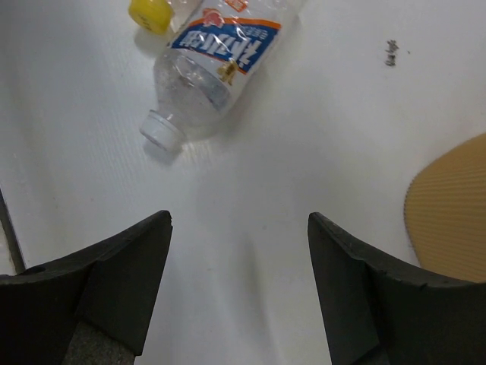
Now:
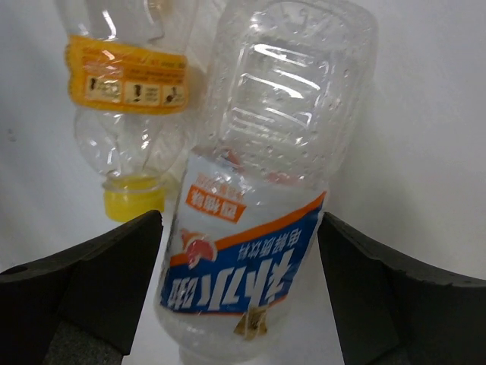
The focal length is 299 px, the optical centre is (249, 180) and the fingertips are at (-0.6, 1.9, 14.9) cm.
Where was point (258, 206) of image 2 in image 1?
[253, 9]
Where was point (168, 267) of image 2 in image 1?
[186, 27]
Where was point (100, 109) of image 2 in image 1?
out of view
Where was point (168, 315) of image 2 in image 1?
[177, 51]
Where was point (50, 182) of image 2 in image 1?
out of view
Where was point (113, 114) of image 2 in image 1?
out of view
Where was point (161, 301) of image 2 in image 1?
[172, 45]
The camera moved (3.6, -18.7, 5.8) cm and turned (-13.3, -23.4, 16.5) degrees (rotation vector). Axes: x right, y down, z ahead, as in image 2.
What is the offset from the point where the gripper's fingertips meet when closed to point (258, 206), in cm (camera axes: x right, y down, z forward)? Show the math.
In image 1: (253, 9)
Lens distortion: small
With the camera's turn undone = (253, 9) rotated by (13.3, 23.4, -16.5) degrees = (318, -127)
Shift in y = -127 - 206 = -333 px
Pixels from centre = -127 - 180 = -307 px
Depth = (focal length * move down - pixels from centre * move ahead) / shift = (299 * (-18.7) - (-307) * 5.8) / (-333) = (-5591.3 - (-1780.6)) / (-333) = -3810.7 / (-333) = 11.4 cm
Right of the camera = (x - centre x) * depth / focal length = (258 - 249) * 11.4 / 299 = 0.3 cm
Down from the camera = (y - centre y) * depth / focal length = (206 - 180) * 11.4 / 299 = 1.0 cm
From the fingertips = (right, down, depth) - fingertips = (0.3, 1.0, 11.4) - (-0.6, 1.9, 14.9) = (0.9, -0.9, -3.5) cm
Between the fingers? no
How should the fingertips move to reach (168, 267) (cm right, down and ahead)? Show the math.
In image 1: (186, 27)
Lens distortion: small
With the camera's turn undone = (186, 27) rotated by (13.3, 23.4, -16.5) degrees = (251, -56)
Shift in y = -56 - 267 = -323 px
Pixels from centre = -56 - 180 = -236 px
Depth = (focal length * move down - pixels from centre * move ahead) / shift = (299 * (-18.7) - (-236) * 5.8) / (-323) = (-5591.3 - (-1368.8)) / (-323) = -4222.5 / (-323) = 13.1 cm
Right of the camera = (x - centre x) * depth / focal length = (168 - 249) * 13.1 / 299 = -3.5 cm
Down from the camera = (y - centre y) * depth / focal length = (267 - 180) * 13.1 / 299 = 3.8 cm
From the fingertips = (right, down, depth) - fingertips = (-3.5, 3.8, 13.1) - (-0.6, 1.9, 14.9) = (-2.9, 1.9, -1.8) cm
Between the fingers? maybe
